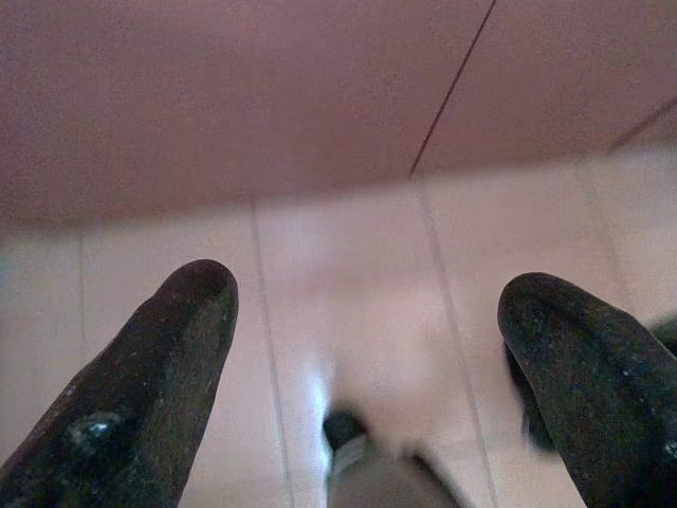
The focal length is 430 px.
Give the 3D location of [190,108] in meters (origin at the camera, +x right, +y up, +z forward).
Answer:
(-0.143, 0.138, 0.410)

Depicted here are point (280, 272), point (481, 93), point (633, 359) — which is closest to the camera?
point (633, 359)

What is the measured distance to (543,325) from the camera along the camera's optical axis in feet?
0.28

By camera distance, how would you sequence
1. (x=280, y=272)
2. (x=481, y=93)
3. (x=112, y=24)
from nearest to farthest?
1. (x=112, y=24)
2. (x=481, y=93)
3. (x=280, y=272)

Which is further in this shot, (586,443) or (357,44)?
(357,44)

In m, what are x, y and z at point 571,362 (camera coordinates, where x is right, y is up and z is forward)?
(0.042, -0.020, 0.076)

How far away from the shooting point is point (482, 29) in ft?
1.26

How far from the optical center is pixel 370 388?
0.67 meters

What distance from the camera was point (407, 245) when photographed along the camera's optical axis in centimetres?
72.6

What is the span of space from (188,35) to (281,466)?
0.58 meters

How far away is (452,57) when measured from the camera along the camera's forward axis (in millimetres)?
413

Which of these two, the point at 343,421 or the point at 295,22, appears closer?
the point at 295,22

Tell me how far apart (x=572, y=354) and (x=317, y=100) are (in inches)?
15.86

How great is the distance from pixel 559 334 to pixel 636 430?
22 millimetres

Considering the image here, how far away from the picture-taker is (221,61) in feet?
1.17

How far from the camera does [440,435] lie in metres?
0.65

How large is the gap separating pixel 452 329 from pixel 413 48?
0.45 meters

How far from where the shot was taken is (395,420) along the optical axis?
655 mm

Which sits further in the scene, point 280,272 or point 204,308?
point 280,272

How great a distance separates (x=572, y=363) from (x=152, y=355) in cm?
7.1

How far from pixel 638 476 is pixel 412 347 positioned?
63.7cm

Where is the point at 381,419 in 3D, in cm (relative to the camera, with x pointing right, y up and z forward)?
(6.4, -25.8, 65.5)

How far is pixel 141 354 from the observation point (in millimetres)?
65
